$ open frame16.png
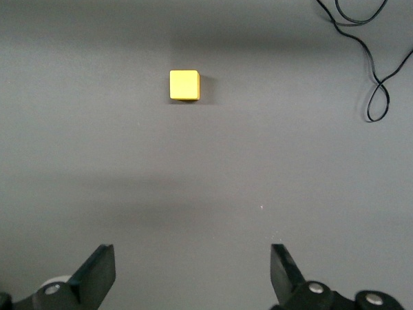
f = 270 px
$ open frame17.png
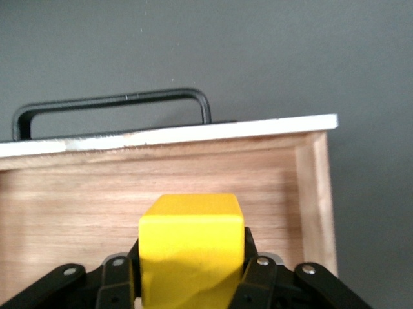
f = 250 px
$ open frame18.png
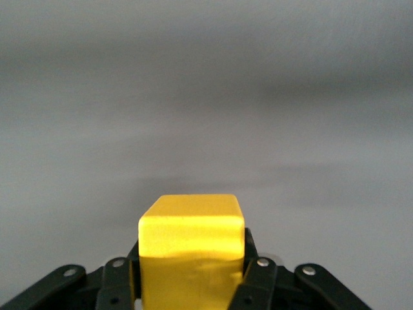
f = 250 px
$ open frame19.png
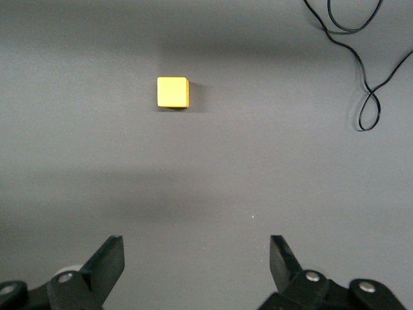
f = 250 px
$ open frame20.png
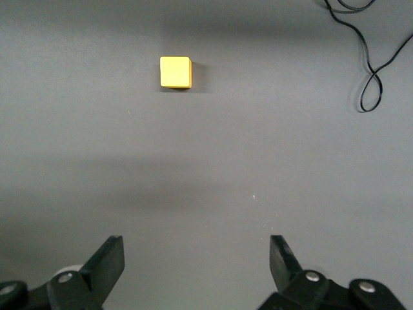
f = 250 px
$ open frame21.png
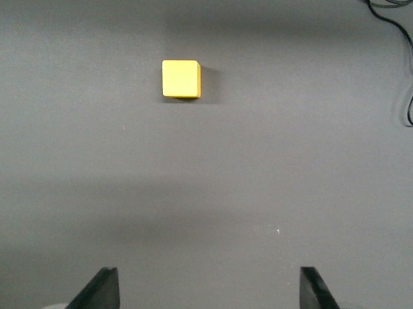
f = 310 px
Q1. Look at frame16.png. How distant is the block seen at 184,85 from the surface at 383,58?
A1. 14.9 inches

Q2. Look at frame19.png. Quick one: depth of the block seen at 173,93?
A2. 16.9 inches

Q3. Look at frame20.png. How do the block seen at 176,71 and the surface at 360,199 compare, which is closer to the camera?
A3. the block seen at 176,71

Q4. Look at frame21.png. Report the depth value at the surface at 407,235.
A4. 19.8 inches

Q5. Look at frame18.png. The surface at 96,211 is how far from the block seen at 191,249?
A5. 10.6 inches

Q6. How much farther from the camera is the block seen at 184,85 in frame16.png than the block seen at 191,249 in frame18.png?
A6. 14.6 inches

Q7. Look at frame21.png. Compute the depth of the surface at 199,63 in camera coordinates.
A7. 19.4 inches

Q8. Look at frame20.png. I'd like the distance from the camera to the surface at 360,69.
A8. 18.6 inches

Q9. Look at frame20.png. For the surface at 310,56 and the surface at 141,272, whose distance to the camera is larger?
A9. the surface at 141,272

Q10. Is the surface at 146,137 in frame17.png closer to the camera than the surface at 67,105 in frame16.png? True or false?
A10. true

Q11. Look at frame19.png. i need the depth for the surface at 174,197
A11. 20.3 inches

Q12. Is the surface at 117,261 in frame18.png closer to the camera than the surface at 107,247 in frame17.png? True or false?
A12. true

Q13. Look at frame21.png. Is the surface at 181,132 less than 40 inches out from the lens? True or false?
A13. true

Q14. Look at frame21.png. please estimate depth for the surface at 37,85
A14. 20.4 inches

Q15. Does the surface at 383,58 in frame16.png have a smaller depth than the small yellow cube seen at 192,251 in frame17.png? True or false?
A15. false

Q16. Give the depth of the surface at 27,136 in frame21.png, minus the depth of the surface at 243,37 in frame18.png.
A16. 10.2 inches

